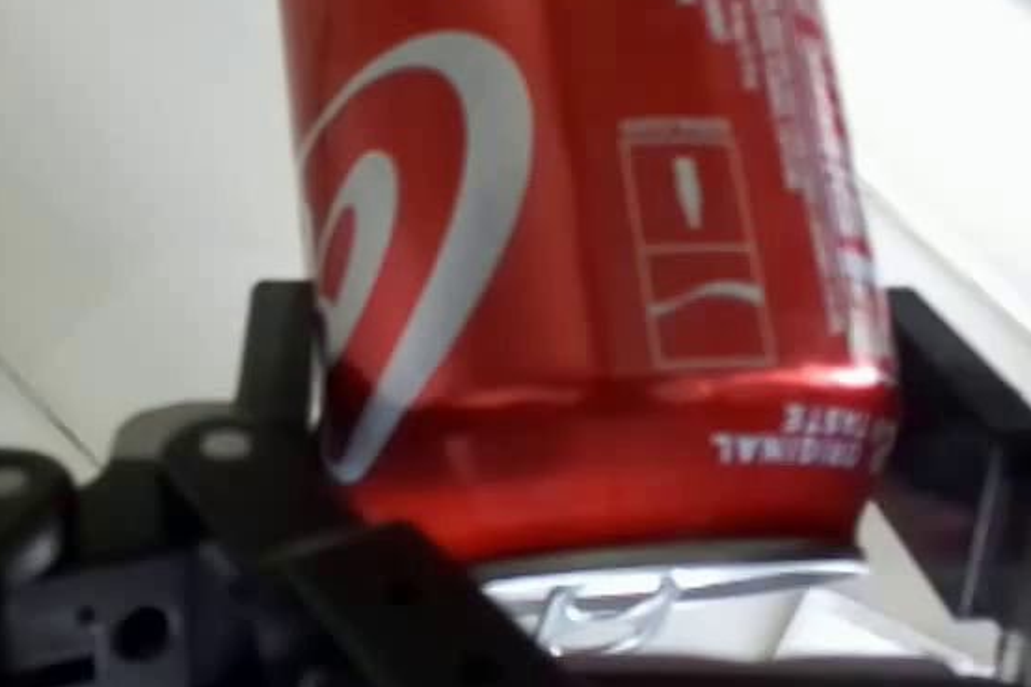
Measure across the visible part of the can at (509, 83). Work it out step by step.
Real size: about 5.7 cm
Edge pixels: (292, 103), (826, 54)
Size in the image = sqrt((826 - 292)^2 + (103 - 54)^2) = 536 px
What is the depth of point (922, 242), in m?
0.275
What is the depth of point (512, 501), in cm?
12.7
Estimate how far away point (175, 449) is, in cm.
12.1
